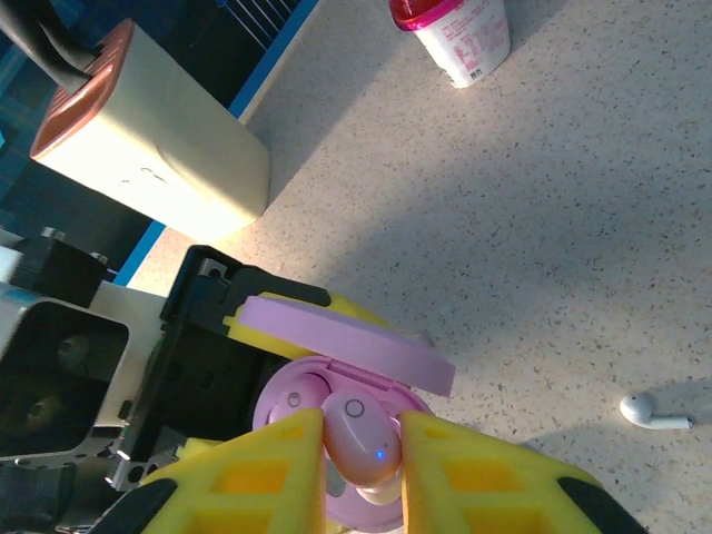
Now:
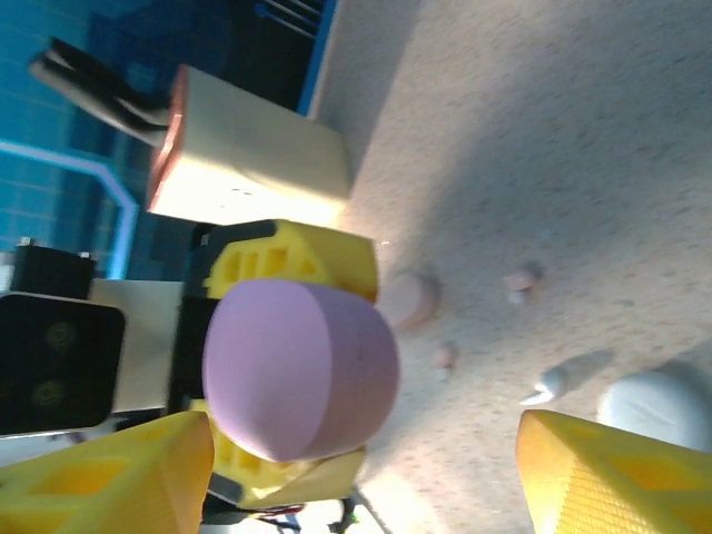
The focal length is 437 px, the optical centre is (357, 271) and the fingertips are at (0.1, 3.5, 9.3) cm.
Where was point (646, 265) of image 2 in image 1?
[521, 359]
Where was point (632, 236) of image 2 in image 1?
[515, 331]
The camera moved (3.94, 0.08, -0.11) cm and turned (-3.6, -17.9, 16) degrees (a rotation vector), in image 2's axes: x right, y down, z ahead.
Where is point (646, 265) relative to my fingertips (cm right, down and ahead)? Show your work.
Match in image 1: (521, 359)
Lens distortion: small
Corrected for the turn = (521, 359) rotated by (3.6, 17.9, -16) degrees = (719, 266)
Shift in x = 719 - 646 = 73 px
Pixels from centre = 719 - 357 = 362 px
Depth = (focal length * move right - pixels from centre * move ahead) / shift = (437 * 3.94 - 362 * (-0.11)) / 73 = (1721.78 - (-39.82)) / 73 = 1761.6 / 73 = 24.1 cm
Right of the camera ~ 16.2 cm
Down from the camera ~ -0.3 cm
From the fingertips = (right, down, depth) - fingertips = (16.2, -0.3, 24.1) - (0.1, 3.5, 9.3) = (16.1, -3.8, 14.8) cm
Between the fingers? no
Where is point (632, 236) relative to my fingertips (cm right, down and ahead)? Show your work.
Match in image 1: (515, 331)
Lens distortion: small
Corrected for the turn = (515, 331) rotated by (3.6, 17.9, -16) degrees = (702, 236)
Shift in x = 702 - 632 = 70 px
Pixels from centre = 702 - 357 = 345 px
Depth = (focal length * move right - pixels from centre * move ahead) / shift = (437 * 3.94 - 345 * (-0.11)) / 70 = (1721.78 - (-37.95)) / 70 = 1759.73 / 70 = 25.1 cm
Right of the camera ~ 16.0 cm
Down from the camera ~ -2.0 cm
From the fingertips = (right, down, depth) - fingertips = (16.0, -2.0, 25.1) - (0.1, 3.5, 9.3) = (15.9, -5.5, 15.8) cm
Between the fingers? no
